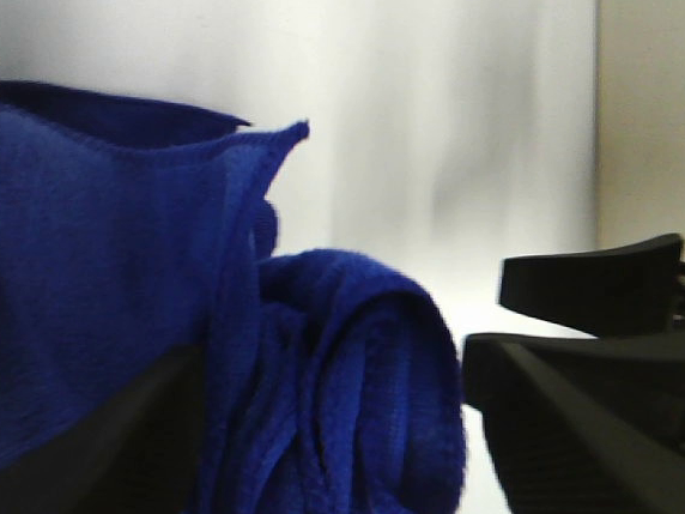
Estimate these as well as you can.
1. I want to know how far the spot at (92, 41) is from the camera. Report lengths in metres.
0.186 metres
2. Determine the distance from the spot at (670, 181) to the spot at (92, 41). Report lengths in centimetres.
33.1 centimetres
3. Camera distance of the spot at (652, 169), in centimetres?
36.8 centimetres
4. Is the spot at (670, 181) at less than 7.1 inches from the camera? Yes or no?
No
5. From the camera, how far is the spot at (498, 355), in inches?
4.5 inches
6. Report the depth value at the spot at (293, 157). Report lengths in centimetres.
24.6 centimetres
